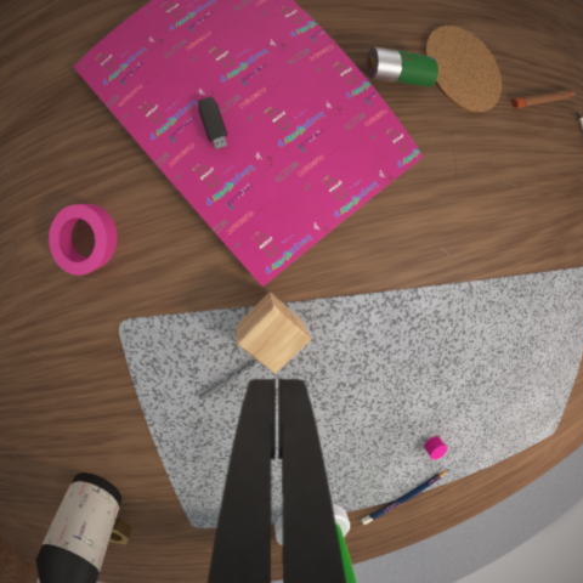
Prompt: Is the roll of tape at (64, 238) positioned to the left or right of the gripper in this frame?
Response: left

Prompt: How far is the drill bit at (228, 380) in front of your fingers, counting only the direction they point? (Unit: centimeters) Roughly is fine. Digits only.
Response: 10

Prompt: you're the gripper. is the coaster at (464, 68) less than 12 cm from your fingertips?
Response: No.

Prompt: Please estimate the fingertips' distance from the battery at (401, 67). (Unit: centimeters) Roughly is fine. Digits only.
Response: 22

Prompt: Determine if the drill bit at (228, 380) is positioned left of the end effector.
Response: Yes.

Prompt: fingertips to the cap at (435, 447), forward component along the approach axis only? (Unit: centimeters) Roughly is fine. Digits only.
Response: 8

